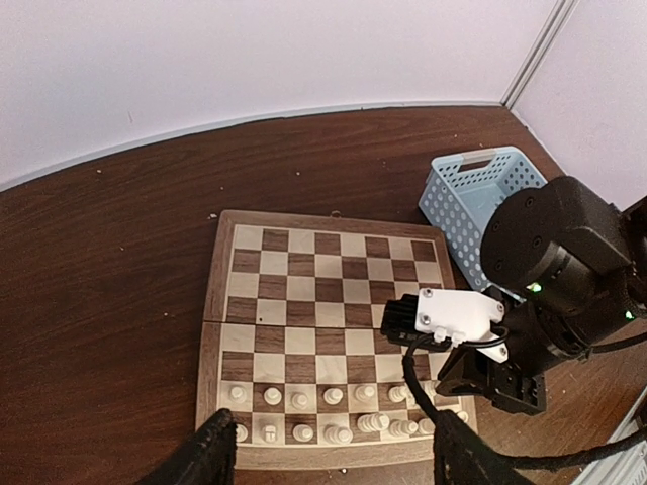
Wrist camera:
Say the depth of the spot at (224, 136). Measure in mm. A rough figure will do. Answer: 500 mm
Camera distance of the spot at (157, 165)? Measure in mm. A rough figure will do. Answer: 449 mm
Give me the range from the camera to the spot at (88, 118). Measure in mm. A rough figure will do. Answer: 406 mm
